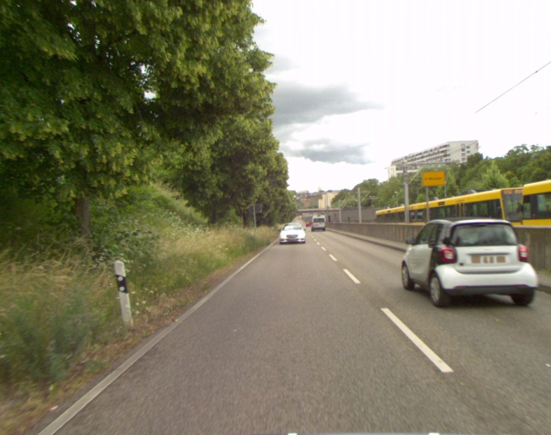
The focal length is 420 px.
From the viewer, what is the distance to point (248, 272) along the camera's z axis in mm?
13894

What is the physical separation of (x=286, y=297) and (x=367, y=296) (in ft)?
5.78

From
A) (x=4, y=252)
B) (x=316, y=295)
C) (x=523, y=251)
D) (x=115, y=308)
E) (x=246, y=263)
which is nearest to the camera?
(x=523, y=251)

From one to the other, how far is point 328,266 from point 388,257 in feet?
13.6

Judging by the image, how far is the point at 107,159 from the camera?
6.65 meters

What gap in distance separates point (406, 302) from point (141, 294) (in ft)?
17.1

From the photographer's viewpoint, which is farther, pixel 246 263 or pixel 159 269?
pixel 246 263

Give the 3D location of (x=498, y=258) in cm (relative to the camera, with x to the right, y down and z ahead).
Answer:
(312, 58, 570)

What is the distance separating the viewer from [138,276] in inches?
354

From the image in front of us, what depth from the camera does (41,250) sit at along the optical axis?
8.17 meters

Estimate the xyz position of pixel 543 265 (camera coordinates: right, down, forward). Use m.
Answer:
(3.64, 0.65, 5.51)

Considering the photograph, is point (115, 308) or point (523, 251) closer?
point (523, 251)

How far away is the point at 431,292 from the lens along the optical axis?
23.9 feet

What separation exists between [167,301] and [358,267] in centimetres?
747

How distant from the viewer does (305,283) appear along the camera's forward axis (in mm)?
11187

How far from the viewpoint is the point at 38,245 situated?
905 centimetres

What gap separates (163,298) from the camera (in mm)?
8577

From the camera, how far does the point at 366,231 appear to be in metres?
36.3

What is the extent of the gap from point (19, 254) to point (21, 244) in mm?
597

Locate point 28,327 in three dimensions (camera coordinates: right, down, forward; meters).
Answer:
(-2.65, 1.19, 4.63)

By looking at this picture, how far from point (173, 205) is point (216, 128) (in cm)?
1603

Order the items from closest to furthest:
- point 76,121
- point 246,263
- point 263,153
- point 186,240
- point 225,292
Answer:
point 76,121 → point 225,292 → point 186,240 → point 246,263 → point 263,153

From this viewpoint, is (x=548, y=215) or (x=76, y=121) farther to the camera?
(x=548, y=215)
